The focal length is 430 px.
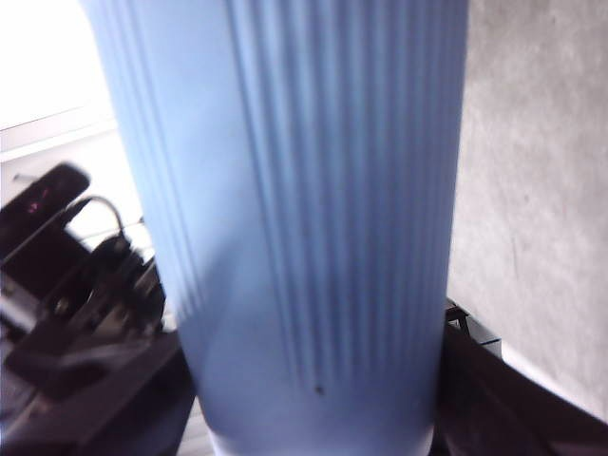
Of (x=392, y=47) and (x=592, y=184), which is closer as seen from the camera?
(x=392, y=47)

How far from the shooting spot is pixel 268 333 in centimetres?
7.7

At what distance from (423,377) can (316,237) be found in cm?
4.6

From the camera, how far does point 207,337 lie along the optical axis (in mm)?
84

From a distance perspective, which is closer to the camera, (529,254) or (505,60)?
(505,60)

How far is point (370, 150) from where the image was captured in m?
0.065

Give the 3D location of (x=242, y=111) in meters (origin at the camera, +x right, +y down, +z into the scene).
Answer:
(-0.010, -0.016, 0.061)

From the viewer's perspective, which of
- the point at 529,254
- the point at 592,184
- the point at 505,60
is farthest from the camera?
the point at 529,254

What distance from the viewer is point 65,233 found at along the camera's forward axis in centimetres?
26.1

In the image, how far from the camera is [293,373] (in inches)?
3.18

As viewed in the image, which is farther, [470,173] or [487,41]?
[470,173]

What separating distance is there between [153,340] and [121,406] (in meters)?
0.195

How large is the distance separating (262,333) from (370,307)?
0.020m

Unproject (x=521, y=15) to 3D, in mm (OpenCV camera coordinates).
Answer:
(123, -124, 254)

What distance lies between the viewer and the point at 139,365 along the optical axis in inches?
3.72

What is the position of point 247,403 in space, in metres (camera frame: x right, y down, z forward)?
(-0.013, 0.036, 0.087)

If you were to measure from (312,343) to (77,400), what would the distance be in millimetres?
45

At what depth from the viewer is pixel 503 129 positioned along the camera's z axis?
310mm

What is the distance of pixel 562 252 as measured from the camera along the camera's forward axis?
0.279m

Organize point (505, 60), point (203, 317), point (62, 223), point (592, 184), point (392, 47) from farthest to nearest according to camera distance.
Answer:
1. point (505, 60)
2. point (62, 223)
3. point (592, 184)
4. point (203, 317)
5. point (392, 47)

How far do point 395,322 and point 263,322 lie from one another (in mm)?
25

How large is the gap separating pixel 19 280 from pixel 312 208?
0.247 meters

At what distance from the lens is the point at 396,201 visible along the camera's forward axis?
0.230 ft
